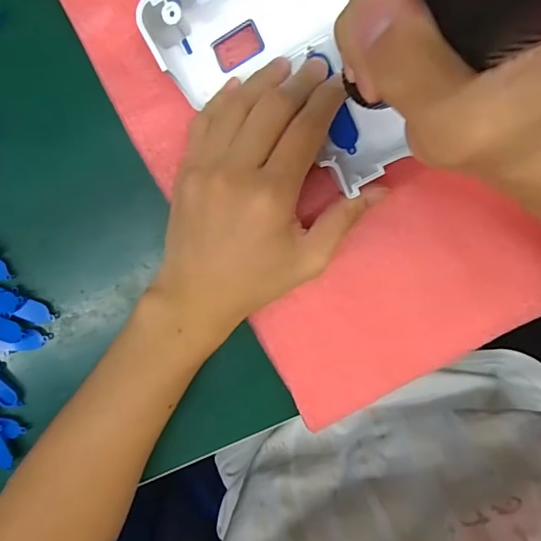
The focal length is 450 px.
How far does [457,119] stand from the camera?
0.456 ft

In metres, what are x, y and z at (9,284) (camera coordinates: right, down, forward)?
(-0.171, 0.009, 0.273)

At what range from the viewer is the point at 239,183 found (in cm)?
20.9

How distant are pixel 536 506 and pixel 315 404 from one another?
0.125m

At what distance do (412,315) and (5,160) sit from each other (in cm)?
27.3

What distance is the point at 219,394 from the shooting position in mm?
321

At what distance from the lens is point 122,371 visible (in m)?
0.240

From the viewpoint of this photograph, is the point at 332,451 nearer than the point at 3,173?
No

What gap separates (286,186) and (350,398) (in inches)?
5.85

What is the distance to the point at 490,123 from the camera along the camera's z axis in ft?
0.475

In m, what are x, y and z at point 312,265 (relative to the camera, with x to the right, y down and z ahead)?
(0.022, -0.002, 0.245)

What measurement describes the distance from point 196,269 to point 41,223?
123mm

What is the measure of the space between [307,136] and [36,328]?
0.681ft

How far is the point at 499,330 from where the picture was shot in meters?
0.286

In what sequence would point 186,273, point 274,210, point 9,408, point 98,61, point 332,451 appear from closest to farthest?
1. point 274,210
2. point 186,273
3. point 98,61
4. point 9,408
5. point 332,451

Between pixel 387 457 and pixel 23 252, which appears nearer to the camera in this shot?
pixel 23 252

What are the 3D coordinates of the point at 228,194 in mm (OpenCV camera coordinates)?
(-21, -36, 211)

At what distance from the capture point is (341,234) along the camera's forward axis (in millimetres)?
249

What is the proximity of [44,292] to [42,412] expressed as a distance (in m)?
0.086

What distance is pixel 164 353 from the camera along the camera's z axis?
23.5 cm

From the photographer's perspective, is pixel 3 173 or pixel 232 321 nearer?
pixel 232 321

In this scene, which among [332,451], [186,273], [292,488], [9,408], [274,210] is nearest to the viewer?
[274,210]

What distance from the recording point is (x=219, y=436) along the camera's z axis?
1.037ft
